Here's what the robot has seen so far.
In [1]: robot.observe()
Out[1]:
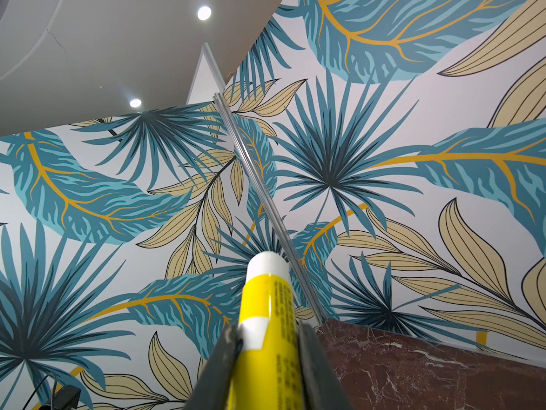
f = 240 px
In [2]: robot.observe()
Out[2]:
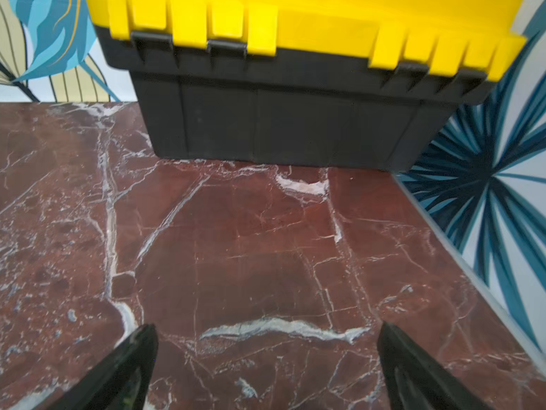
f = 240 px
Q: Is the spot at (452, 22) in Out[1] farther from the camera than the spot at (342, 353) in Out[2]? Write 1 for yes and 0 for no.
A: 1
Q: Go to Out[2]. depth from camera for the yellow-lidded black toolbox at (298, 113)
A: Approx. 9.5 in.
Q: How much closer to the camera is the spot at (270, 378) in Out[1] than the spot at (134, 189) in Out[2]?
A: 7.0 in.
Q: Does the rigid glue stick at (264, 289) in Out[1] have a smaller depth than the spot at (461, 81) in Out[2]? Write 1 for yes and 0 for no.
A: 1
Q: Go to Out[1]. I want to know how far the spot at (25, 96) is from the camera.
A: Approx. 68.1 in.
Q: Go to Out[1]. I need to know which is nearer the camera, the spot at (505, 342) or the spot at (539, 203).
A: The spot at (539, 203).
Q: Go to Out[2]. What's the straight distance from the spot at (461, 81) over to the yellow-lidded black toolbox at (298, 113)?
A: Approx. 5.7 in.
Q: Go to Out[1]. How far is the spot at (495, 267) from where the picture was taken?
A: Approx. 19.9 in.
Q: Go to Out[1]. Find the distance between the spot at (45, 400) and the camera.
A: Approx. 20.6 in.
